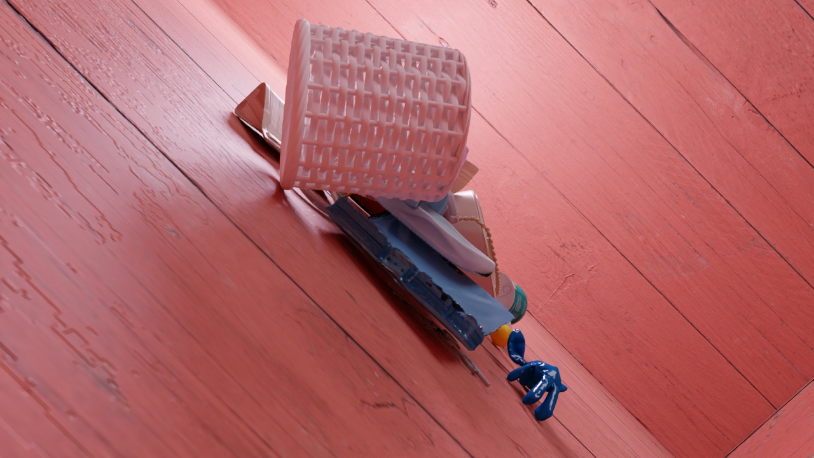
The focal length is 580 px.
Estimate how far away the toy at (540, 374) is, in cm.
85.8
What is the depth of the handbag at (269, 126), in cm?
82.0
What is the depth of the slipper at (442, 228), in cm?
81.0
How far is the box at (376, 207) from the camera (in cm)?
91.9
